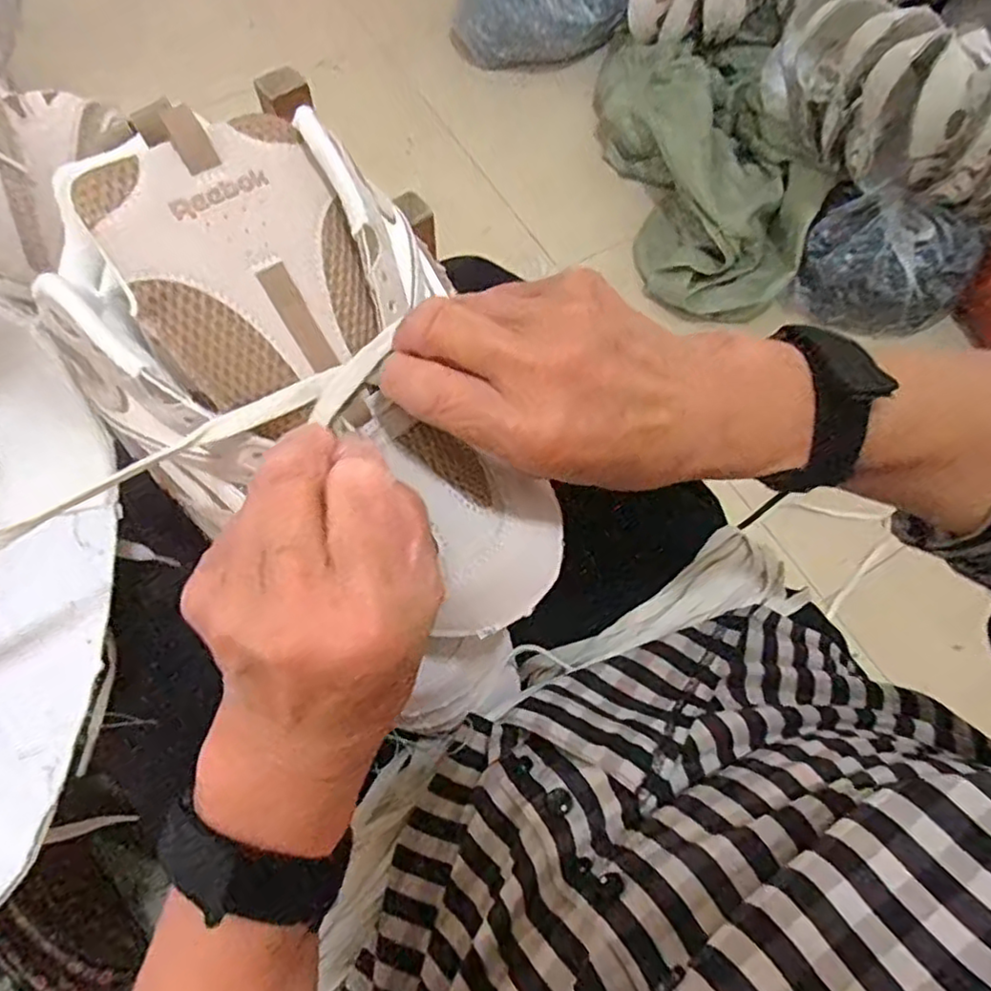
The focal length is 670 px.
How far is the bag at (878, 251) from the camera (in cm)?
91.4
